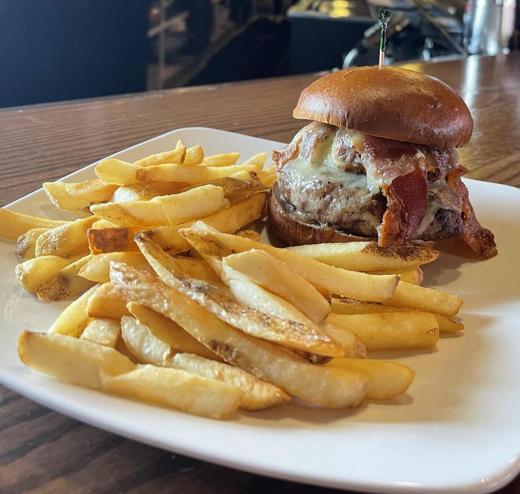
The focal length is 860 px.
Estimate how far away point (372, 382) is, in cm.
37.1
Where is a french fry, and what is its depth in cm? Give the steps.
Position in the image: (243, 346)
Endpoints: (110, 273), (357, 404)
Apparent size = sqrt((357 - 110)**2 + (404 - 273)**2) = 280 px
Real size ~ 11.9 cm
Distance = focal length * real size / apparent size = 860 * 11.9 / 280 = 36.5 cm
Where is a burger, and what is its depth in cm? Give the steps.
Position in the image: (377, 163)
Endpoints: (277, 168), (458, 160)
Apparent size = sqrt((458 - 277)**2 + (168 - 160)**2) = 181 px
Real size ~ 10.3 cm
Distance = focal length * real size / apparent size = 860 * 10.3 / 181 = 48.9 cm
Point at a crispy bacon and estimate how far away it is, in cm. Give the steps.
Position in the image: (397, 185)
Endpoints: (386, 138), (407, 239)
Apparent size = sqrt((407 - 386)**2 + (239 - 138)**2) = 103 px
Real size ~ 5.7 cm
Distance = focal length * real size / apparent size = 860 * 5.7 / 103 = 47.6 cm
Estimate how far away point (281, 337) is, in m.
0.355
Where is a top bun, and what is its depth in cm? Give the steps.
Position in the image: (389, 106)
Endpoints: (302, 91), (472, 119)
Apparent size = sqrt((472 - 302)**2 + (119 - 91)**2) = 172 px
Real size ~ 9.6 cm
Distance = focal length * real size / apparent size = 860 * 9.6 / 172 = 48.0 cm
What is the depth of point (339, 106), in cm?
48.2
